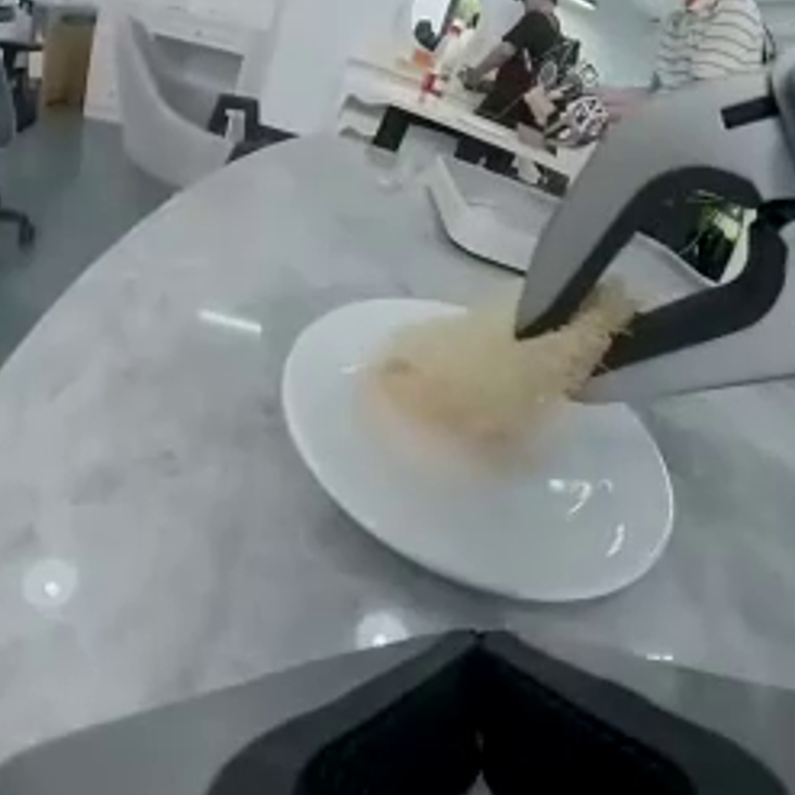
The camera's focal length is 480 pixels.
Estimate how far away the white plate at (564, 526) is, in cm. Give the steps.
Physical span ≈ 14.5 cm
Edge pixels: (294, 352), (652, 561)
Span in pixels = √((652 - 294)² + (561 - 352)²) = 415 px
Distance from the camera = focal length · physical span / span in pixels = 480 · 14.5 / 415 = 16.8 cm
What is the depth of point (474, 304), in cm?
28.7
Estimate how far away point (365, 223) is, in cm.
32.8
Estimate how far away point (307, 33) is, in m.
2.619
